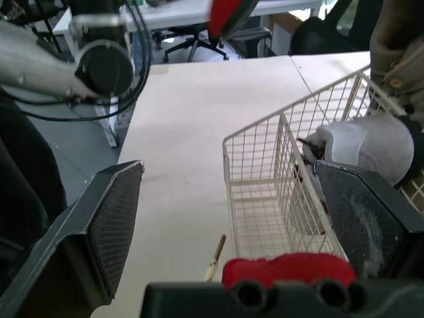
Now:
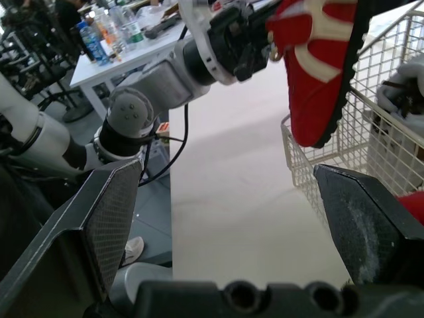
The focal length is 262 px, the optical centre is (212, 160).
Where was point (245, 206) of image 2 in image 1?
[177, 207]
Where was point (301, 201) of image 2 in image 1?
[228, 215]
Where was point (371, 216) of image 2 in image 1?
on the gripper
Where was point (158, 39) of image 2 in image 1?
[158, 9]
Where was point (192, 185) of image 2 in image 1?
hidden
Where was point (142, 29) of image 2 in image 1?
out of view
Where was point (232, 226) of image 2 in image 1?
[158, 224]
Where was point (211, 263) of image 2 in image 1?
hidden
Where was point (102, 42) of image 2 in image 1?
out of view
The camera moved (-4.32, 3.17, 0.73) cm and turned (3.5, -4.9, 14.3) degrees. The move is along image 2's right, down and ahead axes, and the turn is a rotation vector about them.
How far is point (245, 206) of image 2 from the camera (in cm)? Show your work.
Match in image 1: (177, 207)
Lens distortion: small
Corrected for the turn = (177, 207) rotated by (-3.5, 4.9, -14.3) degrees = (214, 228)
Parallax in x = 214 − 245 = -31 px
Pixels from centre = 214 − 212 = 2 px
Depth = (focal length × move right − pixels from centre × move ahead) / parallax = (262 × (-4.32) − 2 × 0.73) / (-31) = (-1131.84 − 1.46) / (-31) = -1133.3 / (-31) = 36.6 cm
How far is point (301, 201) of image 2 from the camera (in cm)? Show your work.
Match in image 1: (228, 215)
Lens distortion: small
Corrected for the turn = (228, 215) rotated by (-3.5, 4.9, -14.3) degrees = (266, 224)
Parallax in x = 266 − 301 = -35 px
Pixels from centre = 266 − 212 = 54 px
Depth = (focal length × move right − pixels from centre × move ahead) / parallax = (262 × (-4.32) − 54 × 0.73) / (-35) = (-1131.84 − 39.42) / (-35) = -1171.26 / (-35) = 33.5 cm
